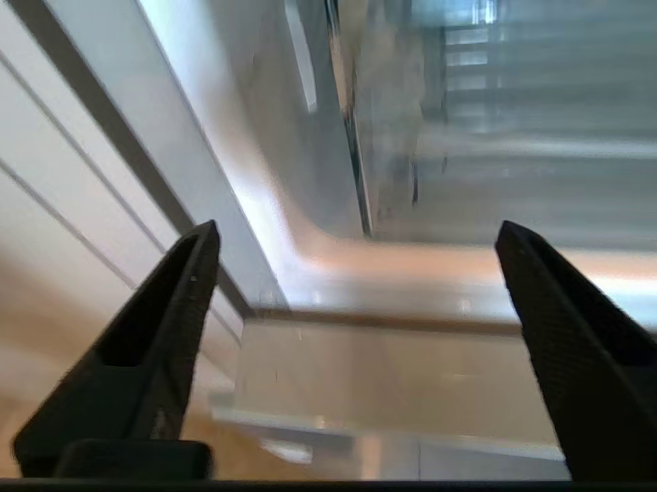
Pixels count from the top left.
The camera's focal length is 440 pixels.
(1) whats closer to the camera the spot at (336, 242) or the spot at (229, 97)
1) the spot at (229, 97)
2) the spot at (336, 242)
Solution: 1
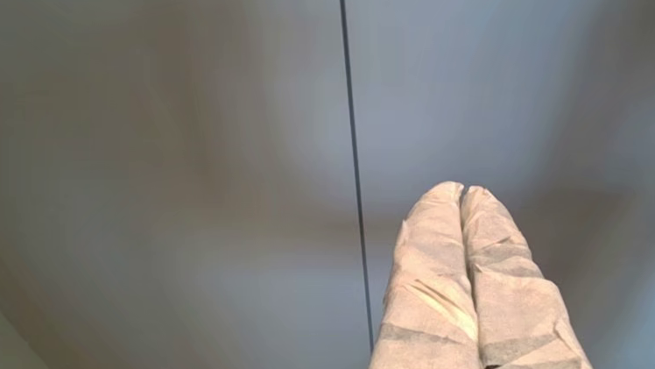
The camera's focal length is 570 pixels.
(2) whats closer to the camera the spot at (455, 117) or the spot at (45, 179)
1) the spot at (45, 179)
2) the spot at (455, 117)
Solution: 2
